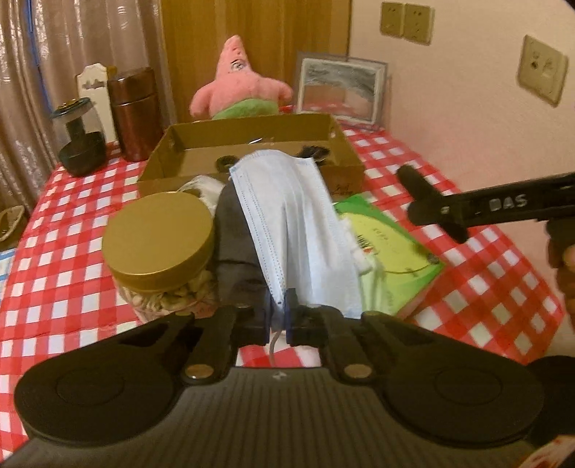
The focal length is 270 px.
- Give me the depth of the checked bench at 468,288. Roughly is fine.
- About 12 in from the camera.
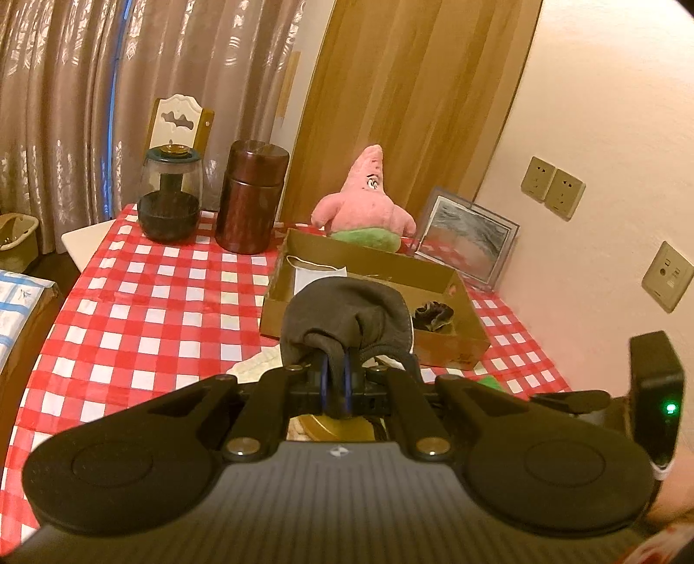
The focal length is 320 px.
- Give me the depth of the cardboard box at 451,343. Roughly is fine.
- About 17 in from the camera.
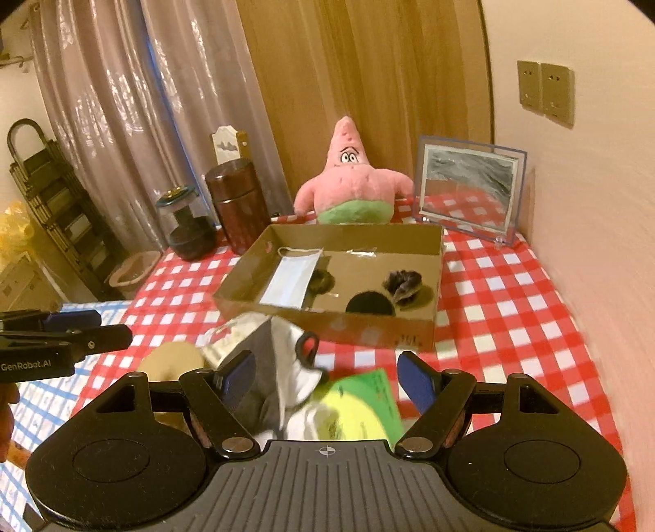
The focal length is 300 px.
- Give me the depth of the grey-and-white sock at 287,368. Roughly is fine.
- About 11 in from the camera.
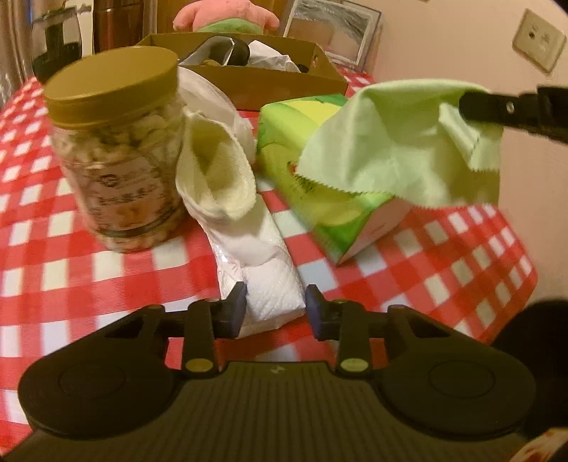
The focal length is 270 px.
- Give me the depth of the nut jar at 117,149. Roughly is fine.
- About 5 in from the camera.
